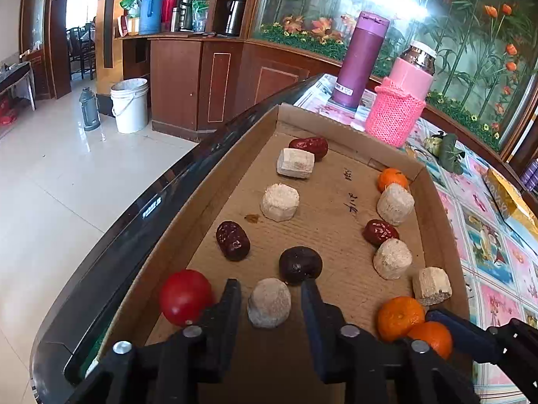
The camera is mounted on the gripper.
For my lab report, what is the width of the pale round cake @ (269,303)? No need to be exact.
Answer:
2 cm
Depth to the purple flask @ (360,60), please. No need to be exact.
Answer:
36 cm
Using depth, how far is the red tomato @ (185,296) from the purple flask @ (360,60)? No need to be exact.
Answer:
49 cm
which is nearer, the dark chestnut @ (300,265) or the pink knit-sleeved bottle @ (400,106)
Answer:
the dark chestnut
